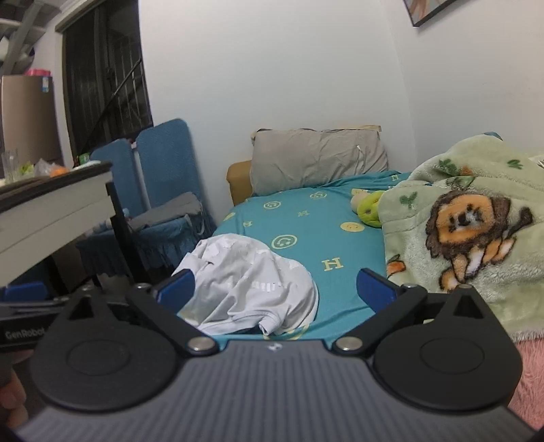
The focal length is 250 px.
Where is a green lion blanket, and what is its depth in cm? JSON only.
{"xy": [465, 218], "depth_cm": 29.6}
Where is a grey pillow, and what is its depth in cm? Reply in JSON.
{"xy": [293, 158], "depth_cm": 117.8}
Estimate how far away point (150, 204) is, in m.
1.42
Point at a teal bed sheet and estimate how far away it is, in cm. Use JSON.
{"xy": [310, 226], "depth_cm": 76.9}
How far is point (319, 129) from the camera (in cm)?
131.9
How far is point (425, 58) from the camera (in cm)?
90.8
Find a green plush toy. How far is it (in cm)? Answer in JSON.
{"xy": [367, 207], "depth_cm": 70.5}
